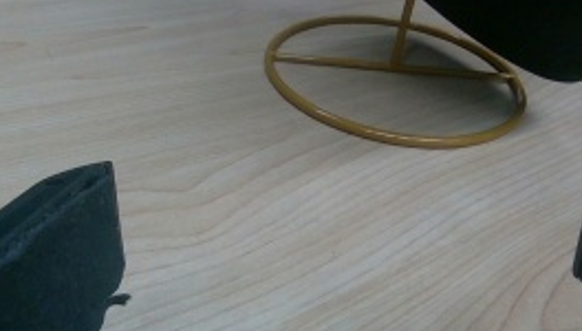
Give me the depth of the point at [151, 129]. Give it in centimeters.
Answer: About 22.9 cm.
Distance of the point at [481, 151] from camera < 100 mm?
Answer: No.
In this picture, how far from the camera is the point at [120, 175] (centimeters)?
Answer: About 20.2 cm.
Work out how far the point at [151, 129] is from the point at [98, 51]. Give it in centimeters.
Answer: About 8.8 cm.
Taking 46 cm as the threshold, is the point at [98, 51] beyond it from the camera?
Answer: No.
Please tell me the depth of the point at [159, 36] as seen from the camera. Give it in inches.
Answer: About 12.1 in.
